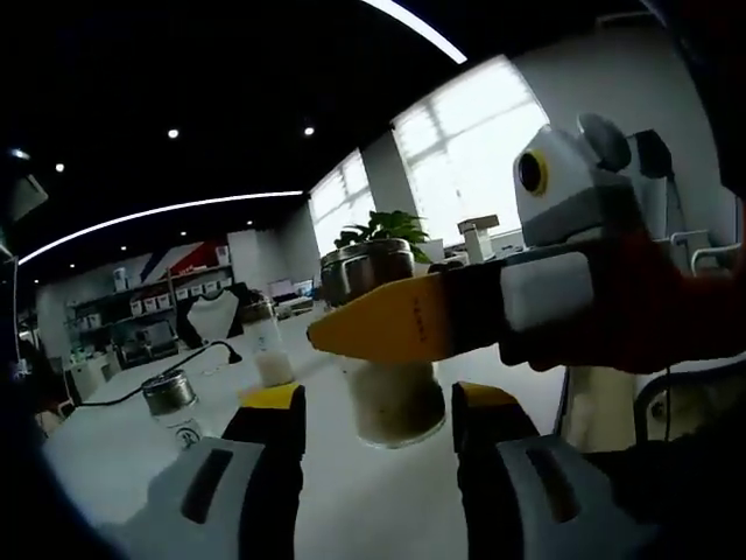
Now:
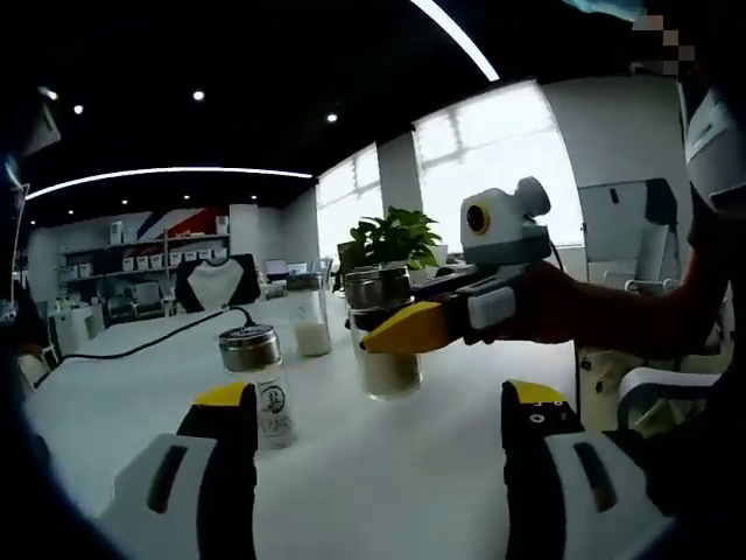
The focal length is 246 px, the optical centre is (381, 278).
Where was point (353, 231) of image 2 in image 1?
[337, 242]
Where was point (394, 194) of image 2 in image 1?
[385, 196]
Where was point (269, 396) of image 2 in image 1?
[186, 439]
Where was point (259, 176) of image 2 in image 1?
[251, 201]
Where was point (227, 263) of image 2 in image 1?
[222, 294]
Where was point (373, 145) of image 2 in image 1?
[356, 151]
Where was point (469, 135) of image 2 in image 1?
[449, 123]
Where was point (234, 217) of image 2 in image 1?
[234, 245]
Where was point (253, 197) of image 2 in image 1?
[249, 223]
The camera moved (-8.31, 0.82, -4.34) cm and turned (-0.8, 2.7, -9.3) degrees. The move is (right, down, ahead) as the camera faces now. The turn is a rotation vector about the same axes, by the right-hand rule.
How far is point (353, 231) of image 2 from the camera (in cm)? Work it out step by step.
Same point in image 1: (337, 242)
Lens distortion: small
Without the rotation = (337, 242) rotated by (0.8, -2.7, 9.3) degrees = (332, 230)
Parallax in x = 332 - 353 = -21 px
Pixels from centre = 332 - 381 = -49 px
Depth = (focal length × move right - pixels from centre × move ahead) / parallax = (246 × (-8.31) - (-49) × (-4.34)) / (-21) = (-2044.26 - 212.66) / (-21) = -2256.92 / (-21) = 107.5 cm
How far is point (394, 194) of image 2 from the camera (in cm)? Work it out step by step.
Same point in image 1: (385, 196)
Lens distortion: small
Without the rotation = (385, 196) rotated by (0.8, -2.7, 9.3) degrees = (387, 193)
Parallax in x = 387 - 394 = -7 px, too small to triangulate
Estimated depth ≈ 304.4 cm
